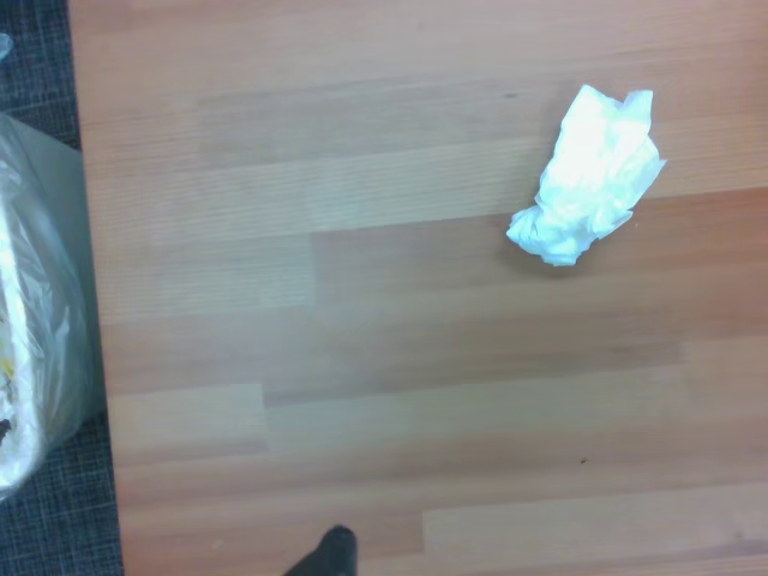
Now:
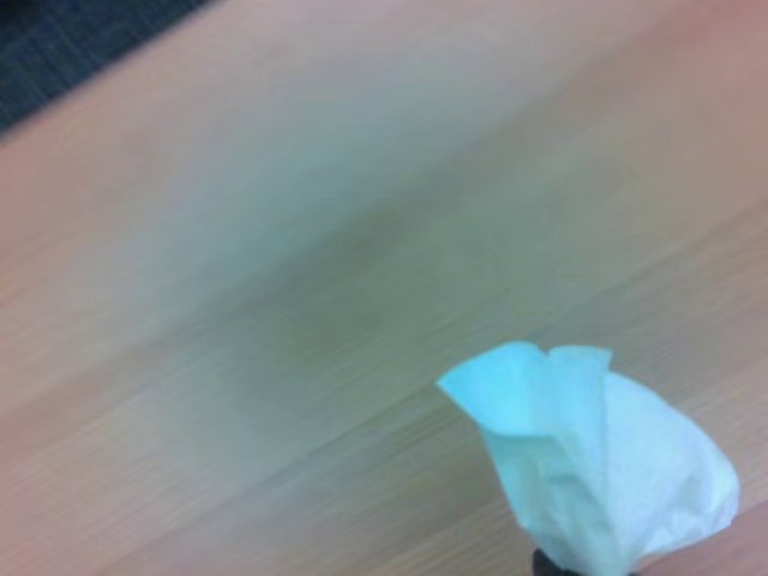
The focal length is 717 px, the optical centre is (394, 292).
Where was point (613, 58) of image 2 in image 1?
out of view
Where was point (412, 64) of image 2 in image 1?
out of view
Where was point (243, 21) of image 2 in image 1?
out of view
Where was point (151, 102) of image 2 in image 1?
out of view
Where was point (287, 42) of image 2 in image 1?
out of view
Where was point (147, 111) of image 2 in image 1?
out of view
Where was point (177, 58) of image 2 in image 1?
out of view
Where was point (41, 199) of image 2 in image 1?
out of view
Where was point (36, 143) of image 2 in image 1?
out of view
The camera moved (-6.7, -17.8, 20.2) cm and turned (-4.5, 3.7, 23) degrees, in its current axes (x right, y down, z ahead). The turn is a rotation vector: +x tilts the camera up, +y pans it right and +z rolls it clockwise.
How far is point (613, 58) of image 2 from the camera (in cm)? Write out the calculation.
Same point in image 1: out of view, so can't triangulate
Estimated depth ≈ 23.1 cm
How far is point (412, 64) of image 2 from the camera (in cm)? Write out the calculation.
Same point in image 1: out of view, so can't triangulate
Estimated depth ≈ 23.3 cm
